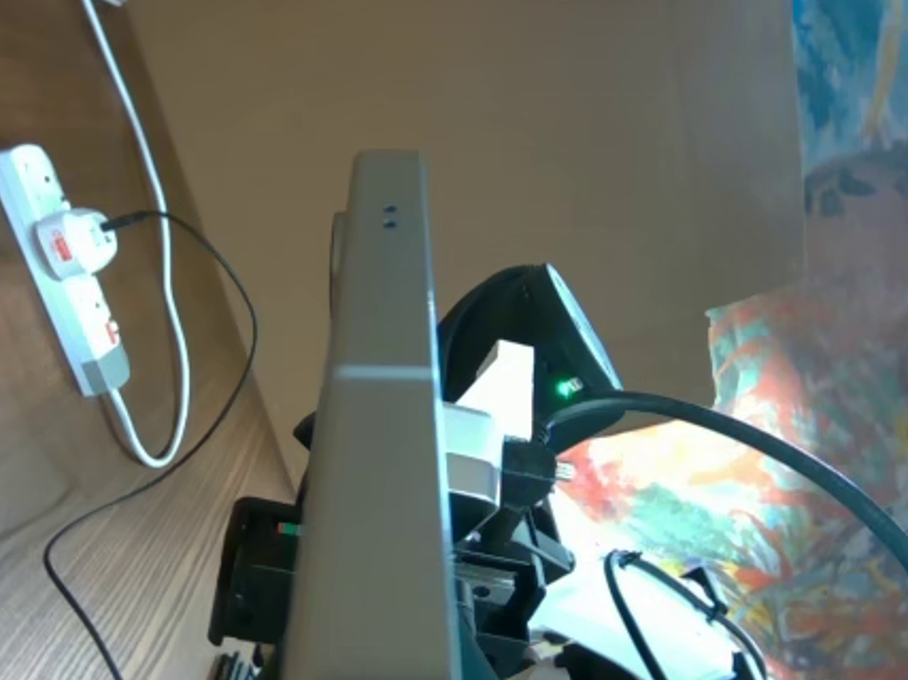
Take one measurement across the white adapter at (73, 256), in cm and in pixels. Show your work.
Real span ≈ 19.9 cm
Endpoints: (26, 144), (125, 379)
Span in the image = √((125 - 26)² + (379 - 144)²) = 255 px
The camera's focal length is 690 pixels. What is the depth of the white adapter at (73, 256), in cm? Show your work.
Depth = focal length · real span / span in the image = 690 · 19.9 / 255 = 53.8 cm
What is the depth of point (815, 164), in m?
2.48
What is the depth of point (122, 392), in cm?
63.3
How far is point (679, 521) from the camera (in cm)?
316.8
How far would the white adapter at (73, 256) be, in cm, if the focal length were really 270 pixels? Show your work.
Depth = focal length · real span / span in the image = 270 · 19.9 / 255 = 21.1 cm
